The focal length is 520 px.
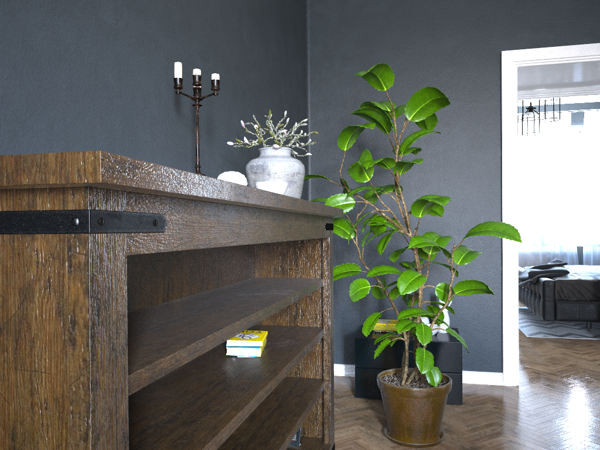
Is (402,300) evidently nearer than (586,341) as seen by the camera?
Yes

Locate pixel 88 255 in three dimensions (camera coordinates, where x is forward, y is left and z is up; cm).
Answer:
(67, 27, -3)

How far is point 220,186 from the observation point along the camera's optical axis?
985 mm

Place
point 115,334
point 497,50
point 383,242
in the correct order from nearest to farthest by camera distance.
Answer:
point 115,334 → point 383,242 → point 497,50

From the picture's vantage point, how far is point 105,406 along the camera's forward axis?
70 cm

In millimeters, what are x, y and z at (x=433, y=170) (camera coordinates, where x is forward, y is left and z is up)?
(3675, -943, 446)

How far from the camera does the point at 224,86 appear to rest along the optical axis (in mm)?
2267

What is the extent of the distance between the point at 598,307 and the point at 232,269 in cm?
424

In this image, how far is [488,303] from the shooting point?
3.60 m

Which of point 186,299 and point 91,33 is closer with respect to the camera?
point 91,33

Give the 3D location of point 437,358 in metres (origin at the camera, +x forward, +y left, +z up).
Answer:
(3.17, -0.84, -0.76)

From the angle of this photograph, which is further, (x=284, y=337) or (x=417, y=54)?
(x=417, y=54)

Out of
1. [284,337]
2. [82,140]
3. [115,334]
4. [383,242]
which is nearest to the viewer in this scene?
[115,334]

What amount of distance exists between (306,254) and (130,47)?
4.09ft

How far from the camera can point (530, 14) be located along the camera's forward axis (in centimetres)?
352

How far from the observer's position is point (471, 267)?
3621mm

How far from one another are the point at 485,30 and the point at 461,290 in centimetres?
204

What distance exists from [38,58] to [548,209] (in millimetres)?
7779

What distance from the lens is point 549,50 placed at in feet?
11.3

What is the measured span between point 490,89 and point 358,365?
208cm

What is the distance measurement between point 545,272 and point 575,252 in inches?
104

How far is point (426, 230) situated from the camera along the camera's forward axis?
3.69 meters

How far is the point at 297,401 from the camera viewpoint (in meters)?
2.13
